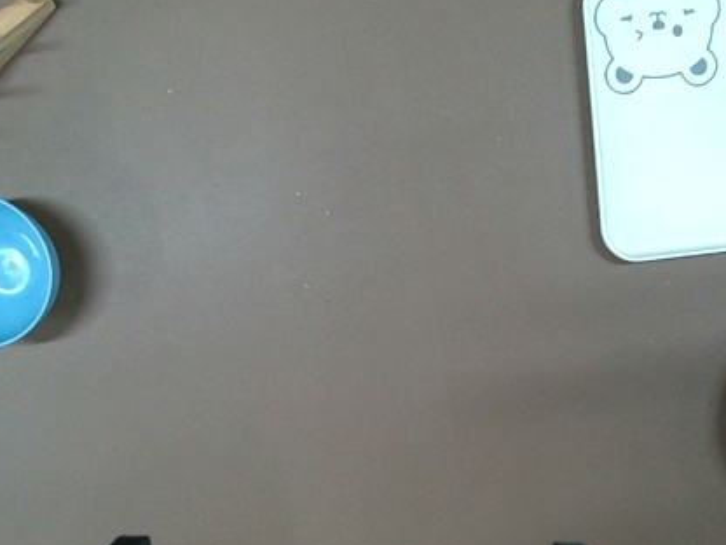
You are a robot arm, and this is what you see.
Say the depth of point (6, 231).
The z-distance from the camera to point (6, 231) is 62.8 cm.

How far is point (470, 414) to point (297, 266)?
Measured point to point, point (470, 414) and point (297, 266) are 21.8 cm apart.

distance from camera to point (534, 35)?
From the viewpoint of this photo, point (534, 35) is 62.8 cm away.

